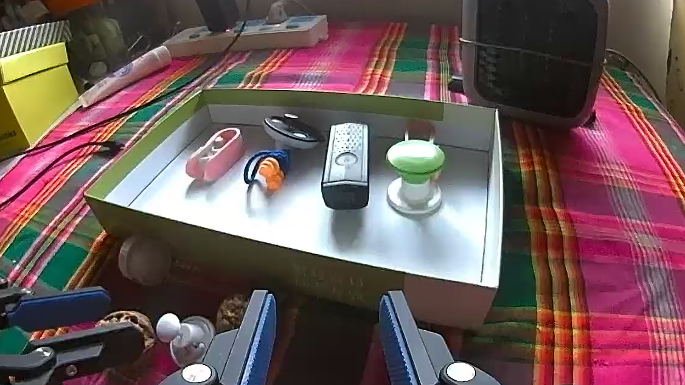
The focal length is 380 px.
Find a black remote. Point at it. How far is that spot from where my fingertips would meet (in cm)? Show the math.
Where the fingertips would meet: pixel (326, 311), depth ≈ 12.9 cm
Black remote: pixel (345, 185), depth ≈ 20.6 cm
Ahead = object depth - fingertip depth = 20.6 - 12.9 = 7.7 cm
Right of the fingertips ≈ 1.1 cm
Down from the fingertips ≈ -4.9 cm
Total distance = √(ahead² + right² + down²) = √(7.7² + 1.1² + (-4.9)²) = 9.2 cm
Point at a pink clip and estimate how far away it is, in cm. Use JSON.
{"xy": [210, 163], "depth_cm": 25.0}
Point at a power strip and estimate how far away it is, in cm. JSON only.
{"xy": [301, 31], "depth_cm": 44.2}
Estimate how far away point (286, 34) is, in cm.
45.0
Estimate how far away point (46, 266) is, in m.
0.22
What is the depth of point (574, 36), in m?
0.20
